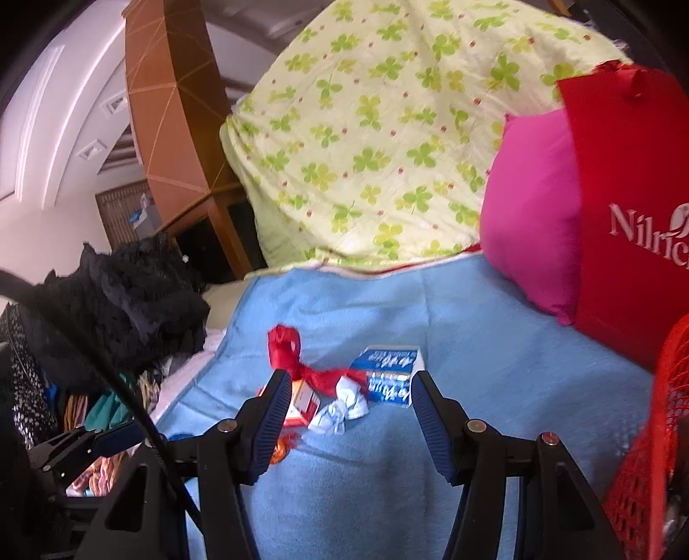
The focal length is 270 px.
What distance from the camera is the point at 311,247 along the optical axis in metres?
1.029

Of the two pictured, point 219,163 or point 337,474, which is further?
point 219,163

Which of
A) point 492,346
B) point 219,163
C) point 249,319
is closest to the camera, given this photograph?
point 492,346

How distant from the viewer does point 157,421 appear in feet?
1.341

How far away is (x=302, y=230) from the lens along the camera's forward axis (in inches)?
40.08

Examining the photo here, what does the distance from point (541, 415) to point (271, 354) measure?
1.093 ft

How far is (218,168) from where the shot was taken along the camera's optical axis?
3.008 ft

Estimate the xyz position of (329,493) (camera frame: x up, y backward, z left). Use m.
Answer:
(-0.196, -0.222, 0.021)

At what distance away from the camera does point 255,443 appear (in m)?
0.073

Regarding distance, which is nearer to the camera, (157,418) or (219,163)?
(157,418)

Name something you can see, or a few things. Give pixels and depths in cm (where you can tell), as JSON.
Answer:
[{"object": "red bag", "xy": [624, 206]}, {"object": "pink pillow", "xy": [529, 215], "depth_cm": 31.9}, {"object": "red mesh basket", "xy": [646, 430]}]

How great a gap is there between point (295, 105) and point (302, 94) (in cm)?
5.6

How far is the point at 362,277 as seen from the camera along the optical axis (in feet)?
2.463

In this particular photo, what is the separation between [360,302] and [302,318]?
143mm

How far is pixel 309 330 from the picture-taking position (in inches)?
22.31

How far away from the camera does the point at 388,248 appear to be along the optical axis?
798 mm

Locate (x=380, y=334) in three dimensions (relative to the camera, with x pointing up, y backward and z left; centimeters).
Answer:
(-5.4, -45.7, -5.5)

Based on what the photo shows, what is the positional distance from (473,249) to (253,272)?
2.539ft
